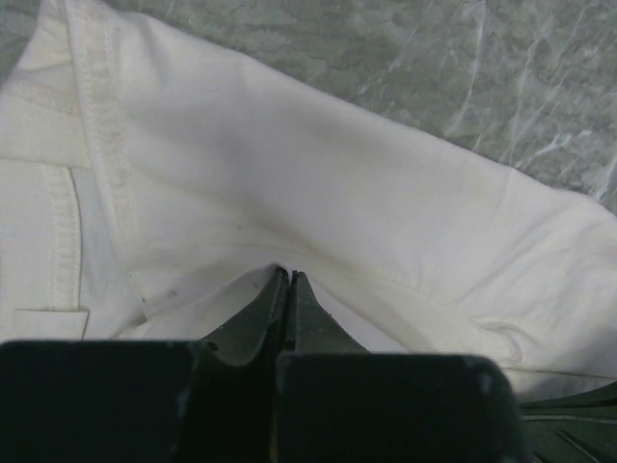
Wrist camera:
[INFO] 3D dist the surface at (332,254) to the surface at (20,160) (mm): 136
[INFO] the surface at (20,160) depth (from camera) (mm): 145
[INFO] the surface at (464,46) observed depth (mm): 185
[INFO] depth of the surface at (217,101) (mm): 150
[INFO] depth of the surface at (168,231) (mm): 162
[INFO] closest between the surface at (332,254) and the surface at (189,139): surface at (189,139)
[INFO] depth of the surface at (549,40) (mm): 198
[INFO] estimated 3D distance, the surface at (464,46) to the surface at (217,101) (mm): 125
